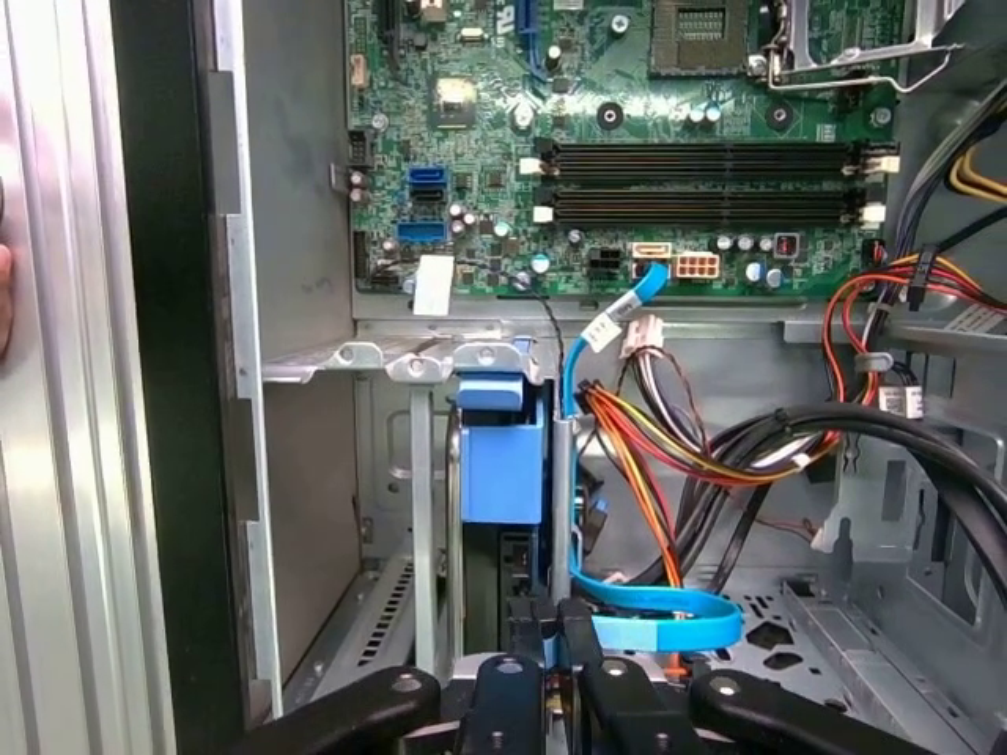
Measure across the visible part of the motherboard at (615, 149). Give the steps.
True span ≈ 23.6 cm
Opposite edges: (351, 149), (894, 149)
Span in the image = 894 − 351 = 543 px
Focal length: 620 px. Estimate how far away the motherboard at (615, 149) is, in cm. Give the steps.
Distance from the camera = focal length × true span / span in the image = 620 × 23.6 / 543 = 26.9 cm
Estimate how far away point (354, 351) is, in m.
0.159
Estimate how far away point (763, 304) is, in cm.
29.8
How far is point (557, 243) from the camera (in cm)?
28.8
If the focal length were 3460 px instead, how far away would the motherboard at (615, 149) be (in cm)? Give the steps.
Distance from the camera = focal length × true span / span in the image = 3460 × 23.6 / 543 = 150.4 cm
